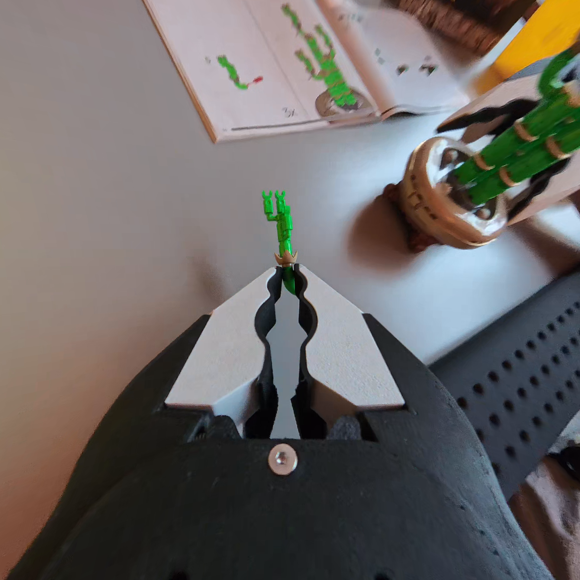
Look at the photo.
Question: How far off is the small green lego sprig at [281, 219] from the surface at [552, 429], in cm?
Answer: 27.6cm

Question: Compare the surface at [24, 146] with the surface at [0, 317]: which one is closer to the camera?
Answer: It's the surface at [0, 317].

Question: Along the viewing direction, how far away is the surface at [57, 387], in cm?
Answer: It's about 12.6cm away.

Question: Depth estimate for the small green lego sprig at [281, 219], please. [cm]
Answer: Close to 13.9cm.

